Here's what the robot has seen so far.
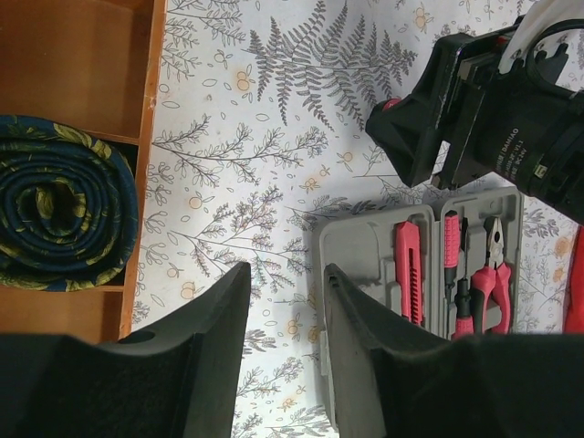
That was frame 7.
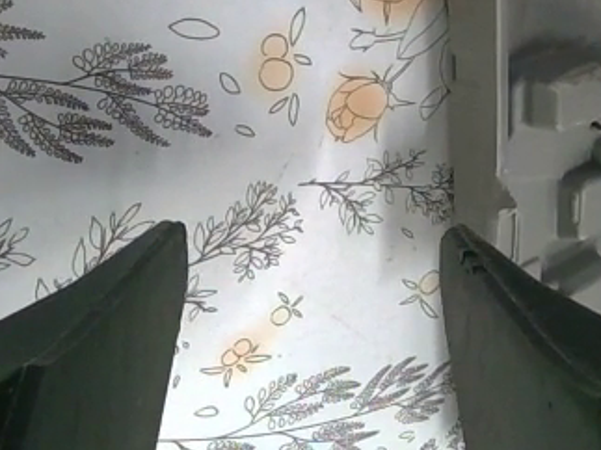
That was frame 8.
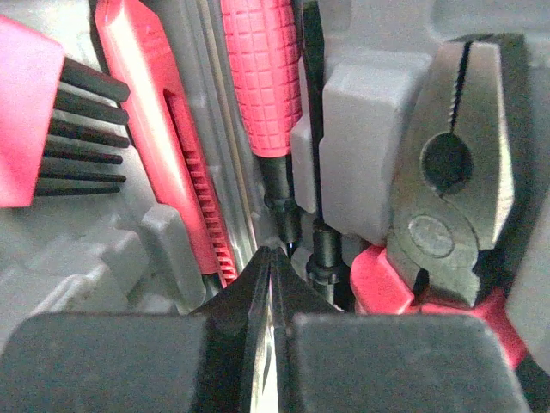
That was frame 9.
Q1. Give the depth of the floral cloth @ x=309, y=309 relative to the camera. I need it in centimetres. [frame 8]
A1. Looks like 19.7 cm.

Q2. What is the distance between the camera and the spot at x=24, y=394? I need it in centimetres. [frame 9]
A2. Roughly 2.9 cm.

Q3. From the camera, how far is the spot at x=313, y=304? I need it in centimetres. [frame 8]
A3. Roughly 19.7 cm from the viewpoint.

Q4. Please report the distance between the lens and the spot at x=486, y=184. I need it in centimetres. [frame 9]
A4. Roughly 7.1 cm.

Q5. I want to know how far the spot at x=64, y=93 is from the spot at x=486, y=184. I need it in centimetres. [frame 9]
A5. I'd say 10.5 cm.

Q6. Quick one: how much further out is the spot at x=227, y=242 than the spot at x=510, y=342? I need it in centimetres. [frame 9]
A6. 7.6 cm, approximately.

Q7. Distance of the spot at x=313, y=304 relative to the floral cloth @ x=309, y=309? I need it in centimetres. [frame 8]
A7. The distance is about 0.2 cm.

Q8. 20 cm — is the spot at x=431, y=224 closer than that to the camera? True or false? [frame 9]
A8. True

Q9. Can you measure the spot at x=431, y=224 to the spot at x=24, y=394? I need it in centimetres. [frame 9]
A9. approx 8.6 cm

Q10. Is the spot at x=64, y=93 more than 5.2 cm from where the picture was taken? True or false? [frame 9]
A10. True

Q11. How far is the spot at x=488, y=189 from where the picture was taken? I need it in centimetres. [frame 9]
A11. The spot at x=488, y=189 sits about 7.2 cm away.

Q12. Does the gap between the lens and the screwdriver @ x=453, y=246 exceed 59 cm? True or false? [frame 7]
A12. False

